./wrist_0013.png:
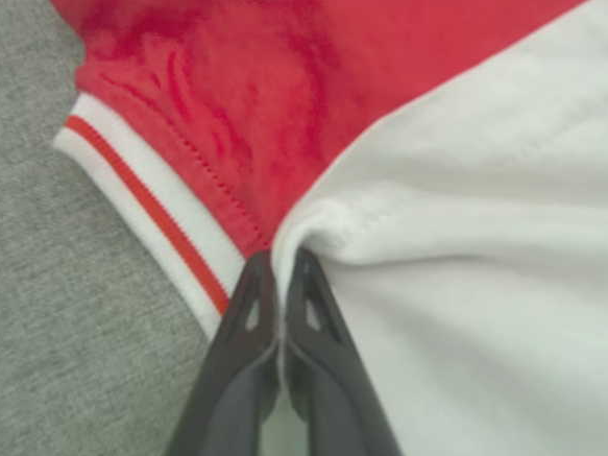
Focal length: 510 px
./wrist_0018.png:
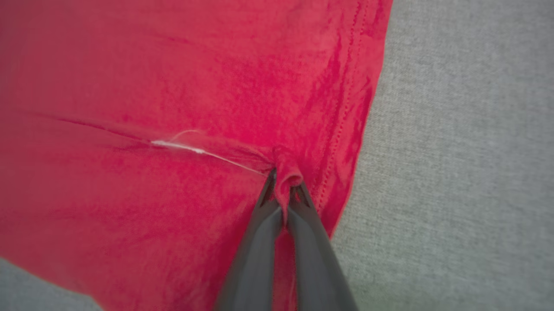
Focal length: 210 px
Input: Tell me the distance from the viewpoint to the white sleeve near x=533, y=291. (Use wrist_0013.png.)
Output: I'd estimate 96 mm.
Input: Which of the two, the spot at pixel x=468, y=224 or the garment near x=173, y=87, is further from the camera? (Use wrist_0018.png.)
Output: The garment near x=173, y=87, by depth.
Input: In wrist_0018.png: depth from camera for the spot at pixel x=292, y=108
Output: It's 110 mm away.
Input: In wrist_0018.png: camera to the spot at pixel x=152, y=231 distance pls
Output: Depth: 103 mm.
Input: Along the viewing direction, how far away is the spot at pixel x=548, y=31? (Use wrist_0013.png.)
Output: The depth is 114 mm.
